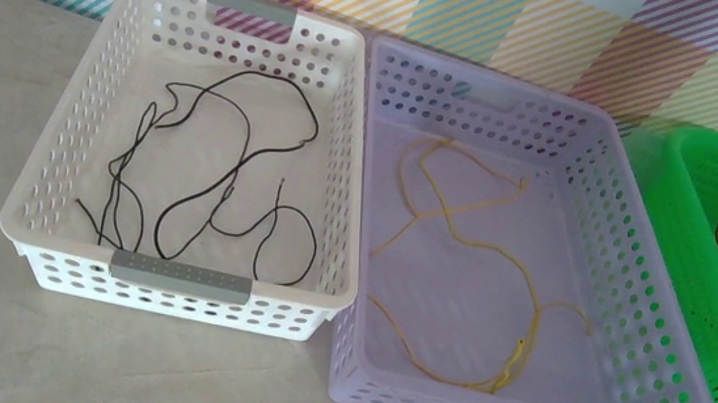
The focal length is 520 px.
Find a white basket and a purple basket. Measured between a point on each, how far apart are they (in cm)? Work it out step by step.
White basket: pixel (180, 276), depth ≈ 28.7 cm
Purple basket: pixel (457, 394), depth ≈ 29.6 cm
Gap in the image plane ≈ 17.2 cm
Depth gap = 29.6 − 28.7 = 0.9 cm
Total distance = √(gap in the image plane² + depth gap²) = √(17.2² + 0.9²) = 17.2 cm
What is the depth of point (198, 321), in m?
0.36
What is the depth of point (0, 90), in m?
0.43
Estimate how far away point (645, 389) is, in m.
0.38
